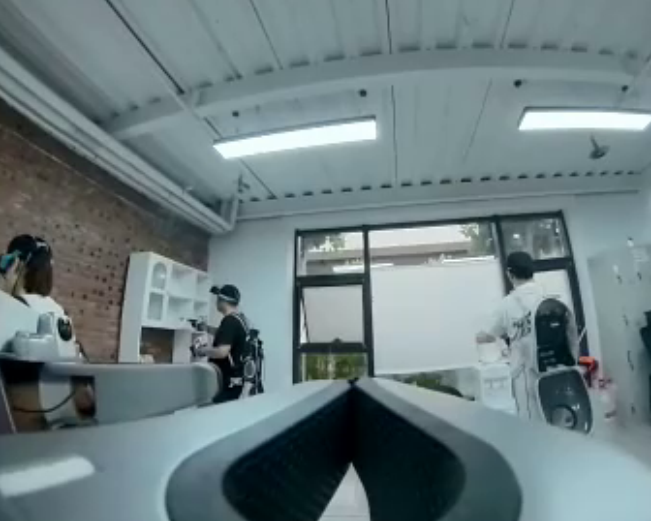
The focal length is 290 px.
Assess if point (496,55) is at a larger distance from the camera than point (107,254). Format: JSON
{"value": false}

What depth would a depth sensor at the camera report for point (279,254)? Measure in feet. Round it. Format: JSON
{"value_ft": 12}

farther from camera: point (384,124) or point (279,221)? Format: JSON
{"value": "point (279,221)"}

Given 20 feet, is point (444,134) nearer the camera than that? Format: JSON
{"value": true}

